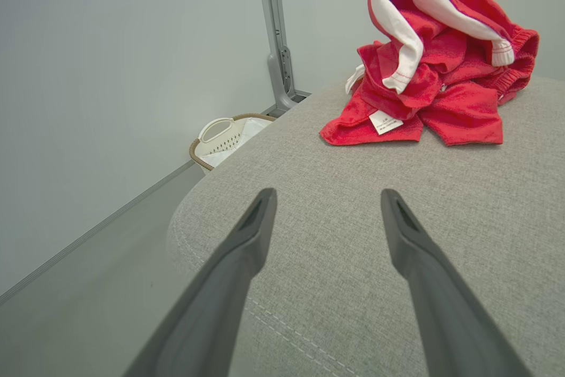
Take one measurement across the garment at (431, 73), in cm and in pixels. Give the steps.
True size ≈ 20.8 cm
Edges: (354, 73), (531, 73)
Apparent size = 531 - 354 = 177 px
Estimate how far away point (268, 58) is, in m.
0.783
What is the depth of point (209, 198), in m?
0.240
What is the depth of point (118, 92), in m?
0.502
